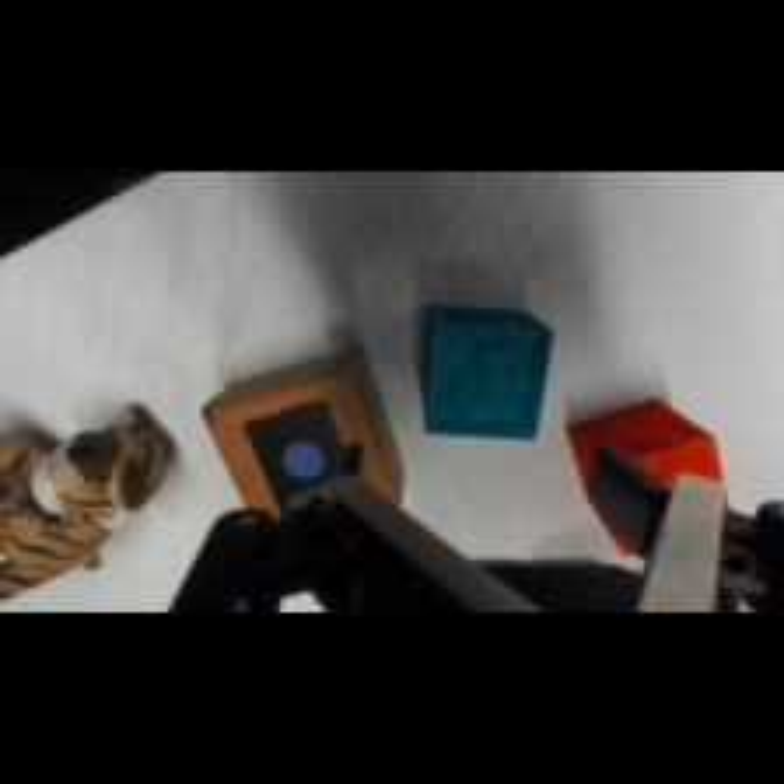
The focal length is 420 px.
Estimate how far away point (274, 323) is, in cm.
24.2
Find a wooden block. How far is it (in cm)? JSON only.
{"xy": [306, 432], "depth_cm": 22.3}
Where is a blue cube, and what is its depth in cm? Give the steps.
Position in the image: (484, 369)
Edges: (422, 369), (544, 376)
Size in pixels = sqrt((544 - 422)**2 + (376 - 369)**2) = 122 px
True size ~ 5.6 cm
Distance = focal length * true size / size in pixels = 420 * 5.6 / 122 = 19.3 cm
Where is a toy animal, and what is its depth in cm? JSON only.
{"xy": [75, 491], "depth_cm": 22.3}
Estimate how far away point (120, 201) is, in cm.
22.6
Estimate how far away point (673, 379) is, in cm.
24.1
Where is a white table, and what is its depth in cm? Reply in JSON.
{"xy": [211, 281], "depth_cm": 23.6}
